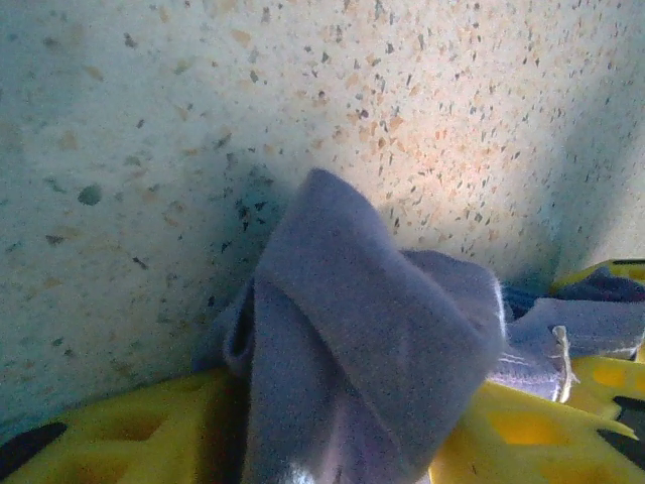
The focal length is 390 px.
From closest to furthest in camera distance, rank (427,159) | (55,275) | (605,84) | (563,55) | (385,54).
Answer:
1. (55,275)
2. (385,54)
3. (427,159)
4. (563,55)
5. (605,84)

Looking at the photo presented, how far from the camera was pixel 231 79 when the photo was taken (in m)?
0.070

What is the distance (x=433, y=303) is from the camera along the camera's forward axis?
0.241 feet

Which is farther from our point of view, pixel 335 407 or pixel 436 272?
pixel 436 272

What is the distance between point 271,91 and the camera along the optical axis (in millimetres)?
75

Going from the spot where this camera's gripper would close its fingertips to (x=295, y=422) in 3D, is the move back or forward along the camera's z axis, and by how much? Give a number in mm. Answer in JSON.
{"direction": "back", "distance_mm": 22}

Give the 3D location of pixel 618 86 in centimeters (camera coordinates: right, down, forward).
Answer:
(13.9, -7.3, 18.2)

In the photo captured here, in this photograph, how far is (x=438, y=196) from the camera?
121 millimetres

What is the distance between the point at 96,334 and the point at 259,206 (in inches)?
1.51

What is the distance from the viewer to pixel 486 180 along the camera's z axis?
135mm

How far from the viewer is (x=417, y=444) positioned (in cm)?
6.9

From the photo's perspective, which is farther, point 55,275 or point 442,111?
point 442,111

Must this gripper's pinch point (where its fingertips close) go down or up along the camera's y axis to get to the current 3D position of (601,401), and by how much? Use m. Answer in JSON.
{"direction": "down", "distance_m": 0.026}

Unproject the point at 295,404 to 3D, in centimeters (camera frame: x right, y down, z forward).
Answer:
(-0.5, 3.0, 7.1)

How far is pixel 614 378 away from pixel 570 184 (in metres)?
0.087

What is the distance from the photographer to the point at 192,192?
0.072m

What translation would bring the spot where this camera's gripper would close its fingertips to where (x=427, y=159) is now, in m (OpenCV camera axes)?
(0.029, -0.057, 0.018)

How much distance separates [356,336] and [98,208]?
49 millimetres

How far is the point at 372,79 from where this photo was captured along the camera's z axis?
0.090 metres

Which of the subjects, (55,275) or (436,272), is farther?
(436,272)

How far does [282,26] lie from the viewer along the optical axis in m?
0.072

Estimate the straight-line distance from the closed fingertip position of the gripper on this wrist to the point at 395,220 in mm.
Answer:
48

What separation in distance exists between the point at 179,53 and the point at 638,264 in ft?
0.777

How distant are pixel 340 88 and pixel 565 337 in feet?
0.448

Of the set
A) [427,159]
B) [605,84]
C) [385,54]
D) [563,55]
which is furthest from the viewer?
[605,84]

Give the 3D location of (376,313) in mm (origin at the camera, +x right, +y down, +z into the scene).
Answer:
(10, 13, 72)

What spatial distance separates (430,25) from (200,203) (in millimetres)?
71
